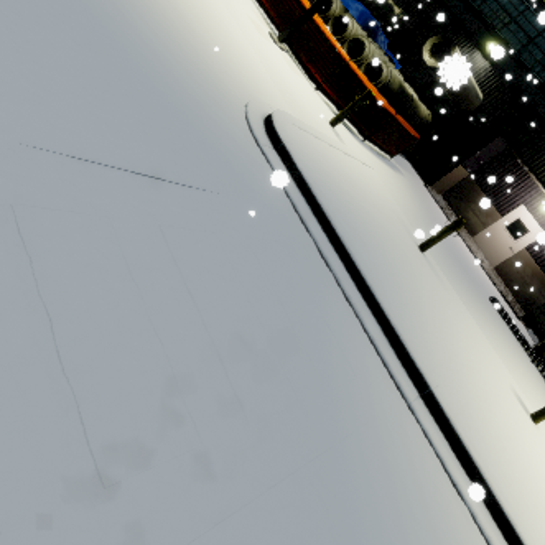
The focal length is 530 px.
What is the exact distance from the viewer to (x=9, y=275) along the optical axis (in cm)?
331

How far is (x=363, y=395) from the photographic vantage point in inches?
238

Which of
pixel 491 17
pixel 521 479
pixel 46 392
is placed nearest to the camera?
pixel 46 392

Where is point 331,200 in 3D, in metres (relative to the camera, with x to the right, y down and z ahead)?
(0.99, -1.23, 8.54)

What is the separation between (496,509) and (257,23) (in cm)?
1190

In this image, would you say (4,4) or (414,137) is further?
(414,137)

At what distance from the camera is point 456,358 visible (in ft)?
29.3

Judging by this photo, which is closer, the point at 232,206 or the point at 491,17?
the point at 232,206

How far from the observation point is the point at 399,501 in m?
5.39

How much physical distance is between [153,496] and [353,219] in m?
6.34

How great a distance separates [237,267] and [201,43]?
5.27 metres

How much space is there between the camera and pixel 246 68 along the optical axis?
33.4ft

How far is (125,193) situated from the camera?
185 inches

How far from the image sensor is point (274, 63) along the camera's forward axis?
472 inches

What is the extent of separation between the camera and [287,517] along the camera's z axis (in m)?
4.03

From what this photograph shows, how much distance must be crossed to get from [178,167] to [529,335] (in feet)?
54.8

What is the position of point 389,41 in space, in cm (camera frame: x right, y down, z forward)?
(515, -1016, 2164)

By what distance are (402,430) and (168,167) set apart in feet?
13.1

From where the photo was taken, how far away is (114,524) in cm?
301

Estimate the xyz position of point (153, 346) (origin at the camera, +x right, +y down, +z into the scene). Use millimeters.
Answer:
(-823, 492, 3925)

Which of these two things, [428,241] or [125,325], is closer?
[125,325]

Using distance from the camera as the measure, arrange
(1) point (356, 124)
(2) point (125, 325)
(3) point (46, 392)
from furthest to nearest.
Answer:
(1) point (356, 124)
(2) point (125, 325)
(3) point (46, 392)

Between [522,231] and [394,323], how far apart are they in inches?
636
